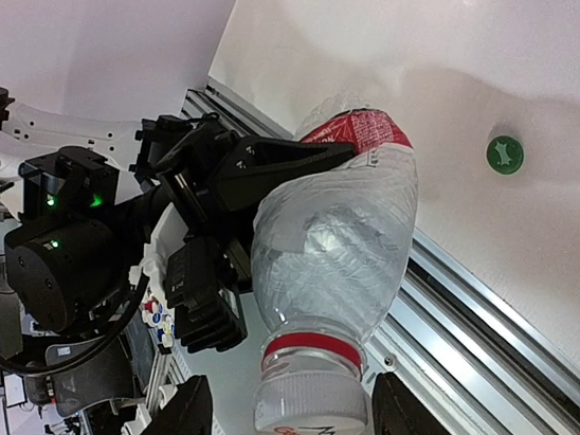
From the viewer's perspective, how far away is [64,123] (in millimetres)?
383

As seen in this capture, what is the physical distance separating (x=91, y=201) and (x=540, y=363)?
0.37 meters

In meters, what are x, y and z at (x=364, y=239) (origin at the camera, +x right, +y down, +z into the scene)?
(0.026, 0.008, 0.124)

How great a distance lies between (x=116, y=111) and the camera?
2.053ft

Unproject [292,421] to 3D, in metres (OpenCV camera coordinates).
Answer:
(0.001, 0.051, 0.080)

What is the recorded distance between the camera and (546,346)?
0.721 feet

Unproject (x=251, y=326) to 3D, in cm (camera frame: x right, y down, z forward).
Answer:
(-5.5, 15.7, 50.4)

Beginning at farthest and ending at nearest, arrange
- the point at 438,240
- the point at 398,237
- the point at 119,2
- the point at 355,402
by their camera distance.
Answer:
the point at 119,2, the point at 438,240, the point at 398,237, the point at 355,402

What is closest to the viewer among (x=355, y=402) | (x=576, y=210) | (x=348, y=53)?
(x=355, y=402)

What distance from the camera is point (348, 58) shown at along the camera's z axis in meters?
0.38

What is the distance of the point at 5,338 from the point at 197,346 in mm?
942

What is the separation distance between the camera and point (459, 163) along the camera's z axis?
0.28 m

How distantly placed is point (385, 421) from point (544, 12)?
315mm

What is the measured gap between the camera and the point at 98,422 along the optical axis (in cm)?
219.3

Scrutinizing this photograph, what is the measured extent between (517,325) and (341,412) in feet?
0.79

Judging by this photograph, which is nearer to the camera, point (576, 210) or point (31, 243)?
point (31, 243)

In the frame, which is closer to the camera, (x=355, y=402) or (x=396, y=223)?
(x=355, y=402)

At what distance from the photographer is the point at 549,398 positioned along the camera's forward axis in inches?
8.43

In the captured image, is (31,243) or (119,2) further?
(119,2)

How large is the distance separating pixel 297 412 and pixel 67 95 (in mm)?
675

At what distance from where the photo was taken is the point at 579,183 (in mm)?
204

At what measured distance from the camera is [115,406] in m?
1.88

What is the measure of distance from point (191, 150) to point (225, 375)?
475 mm
